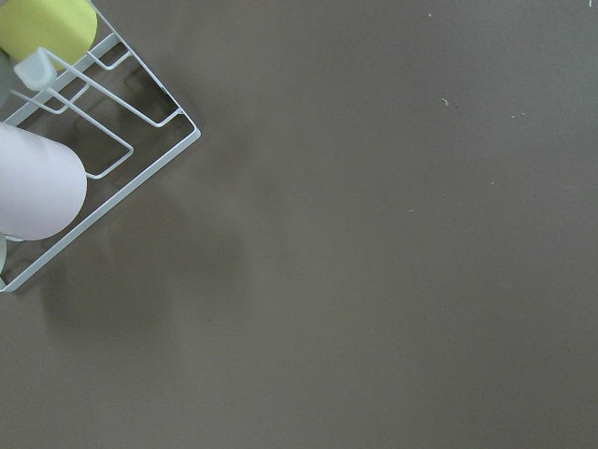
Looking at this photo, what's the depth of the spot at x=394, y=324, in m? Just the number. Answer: 0.383
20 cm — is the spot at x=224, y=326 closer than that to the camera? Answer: No.
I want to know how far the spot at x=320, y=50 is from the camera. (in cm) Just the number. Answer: 41.9
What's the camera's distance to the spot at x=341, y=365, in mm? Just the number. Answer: 382
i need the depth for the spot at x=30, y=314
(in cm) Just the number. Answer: 41.4
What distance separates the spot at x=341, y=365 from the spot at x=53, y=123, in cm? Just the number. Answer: 36.4
